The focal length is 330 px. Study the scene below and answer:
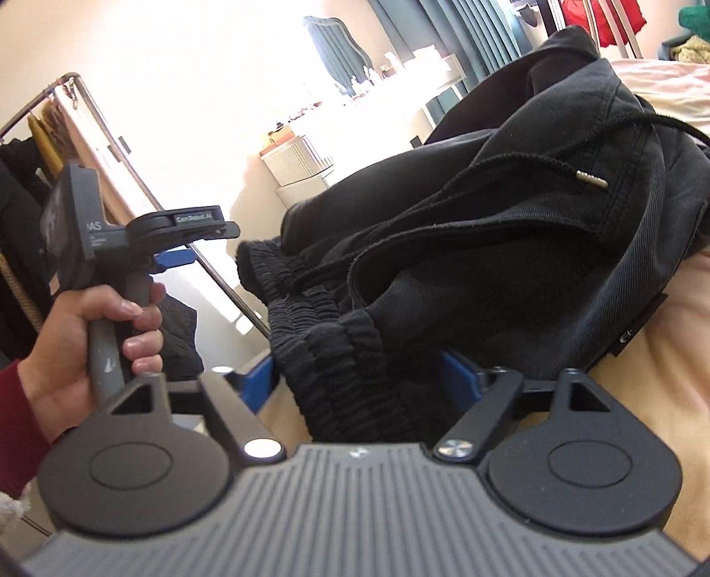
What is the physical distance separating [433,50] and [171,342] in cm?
192.6

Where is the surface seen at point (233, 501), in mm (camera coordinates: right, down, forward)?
(-22, 38, 43)

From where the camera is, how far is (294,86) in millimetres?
1445

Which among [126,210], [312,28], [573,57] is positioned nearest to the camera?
[573,57]

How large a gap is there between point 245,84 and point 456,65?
45.55 inches

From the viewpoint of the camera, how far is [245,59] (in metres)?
1.272

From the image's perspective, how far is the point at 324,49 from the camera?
4.832 feet

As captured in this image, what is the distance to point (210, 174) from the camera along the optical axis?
129.5cm

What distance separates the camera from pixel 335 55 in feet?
4.992

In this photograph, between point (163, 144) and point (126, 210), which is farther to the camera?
point (163, 144)

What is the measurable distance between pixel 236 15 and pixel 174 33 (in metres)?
0.339

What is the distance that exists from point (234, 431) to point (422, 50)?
6.759 ft

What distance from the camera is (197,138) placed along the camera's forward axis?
1228 mm

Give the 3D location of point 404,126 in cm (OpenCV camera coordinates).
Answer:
(27.1, -94.4, 192.0)

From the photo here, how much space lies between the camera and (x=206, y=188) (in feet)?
4.251

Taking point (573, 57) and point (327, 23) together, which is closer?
point (573, 57)

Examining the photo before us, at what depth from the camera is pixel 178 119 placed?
3.797ft
